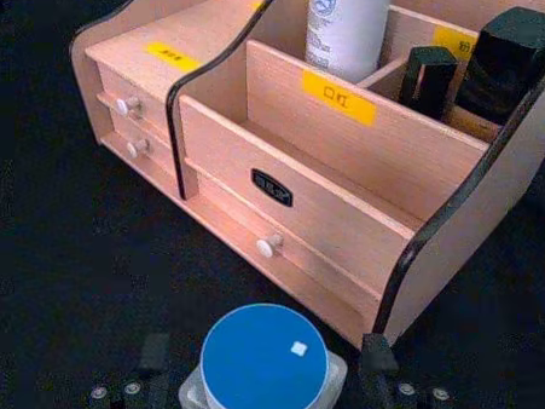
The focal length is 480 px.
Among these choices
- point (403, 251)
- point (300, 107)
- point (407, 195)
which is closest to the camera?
point (403, 251)

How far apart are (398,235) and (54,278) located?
21.2 cm

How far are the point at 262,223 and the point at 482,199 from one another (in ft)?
0.40

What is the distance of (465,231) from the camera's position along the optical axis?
248 millimetres

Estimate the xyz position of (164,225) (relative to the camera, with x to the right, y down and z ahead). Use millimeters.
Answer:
(-74, 15, 325)

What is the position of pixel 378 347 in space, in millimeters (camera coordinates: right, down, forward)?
(34, 46, 155)

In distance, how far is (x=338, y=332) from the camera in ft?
0.87

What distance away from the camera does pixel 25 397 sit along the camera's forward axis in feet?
0.79

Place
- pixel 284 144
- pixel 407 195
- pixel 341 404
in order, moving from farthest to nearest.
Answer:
pixel 284 144, pixel 407 195, pixel 341 404

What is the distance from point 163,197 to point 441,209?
20.7cm

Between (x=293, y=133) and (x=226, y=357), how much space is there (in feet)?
0.54

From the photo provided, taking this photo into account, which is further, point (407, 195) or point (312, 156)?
point (312, 156)

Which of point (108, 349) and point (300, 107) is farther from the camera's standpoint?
point (300, 107)

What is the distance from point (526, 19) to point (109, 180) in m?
0.28

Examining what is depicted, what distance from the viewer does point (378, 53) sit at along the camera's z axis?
281mm

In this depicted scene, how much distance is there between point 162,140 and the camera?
1.064 feet

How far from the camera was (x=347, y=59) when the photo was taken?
272 millimetres

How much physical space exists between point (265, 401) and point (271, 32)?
227mm

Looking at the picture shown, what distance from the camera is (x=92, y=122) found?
1.215ft

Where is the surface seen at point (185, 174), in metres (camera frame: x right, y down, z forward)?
(-0.058, -0.020, 0.315)

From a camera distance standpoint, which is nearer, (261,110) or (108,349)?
(108,349)

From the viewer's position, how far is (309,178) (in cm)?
22.8

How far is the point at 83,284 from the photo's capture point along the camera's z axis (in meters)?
0.29
